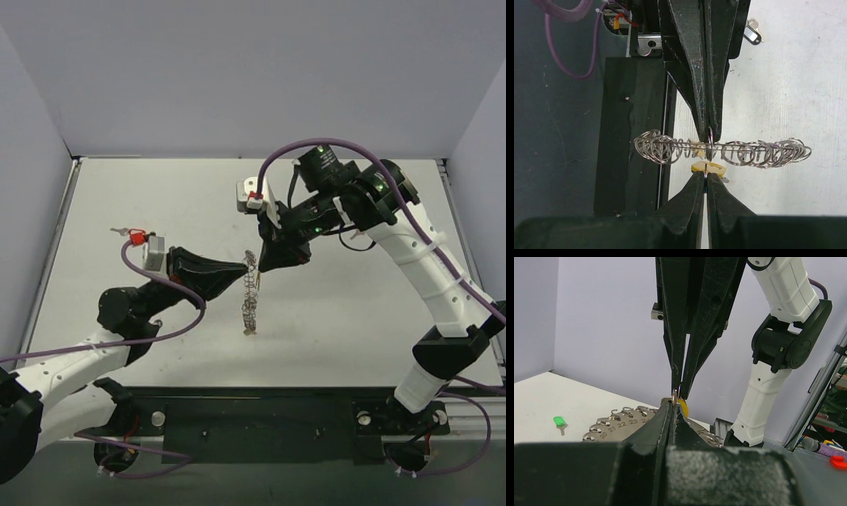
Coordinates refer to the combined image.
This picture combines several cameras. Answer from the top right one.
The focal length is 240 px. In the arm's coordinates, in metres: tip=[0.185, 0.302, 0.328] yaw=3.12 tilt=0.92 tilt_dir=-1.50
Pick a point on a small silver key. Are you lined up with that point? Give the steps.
Small silver key: at (753, 32)
Spot straight below the gripper: (727, 164)
Offset right in the picture ≈ 0.047 m
Offset up in the picture ≈ 0.258 m
Picture right, in the arm's axes = (cos(yaw), sin(yaw)) = (cos(3.12), sin(3.12)) = (-1.000, 0.022)
Picture up, in the arm's axes = (-sin(yaw), cos(yaw)) = (-0.022, -1.000)
Move = offset right × picture right + offset up × picture up = 0.047 × (-1.000, 0.022) + 0.258 × (-0.022, -1.000) = (-0.053, -0.257) m
Goal = tip + move = (0.185, 0.302) + (-0.053, -0.257) = (0.132, 0.045) m
Distance to move = √((-0.053)² + (-0.257)²) = 0.262 m
Lined up (within 0.02 m)? 0.262 ≥ 0.02, so no
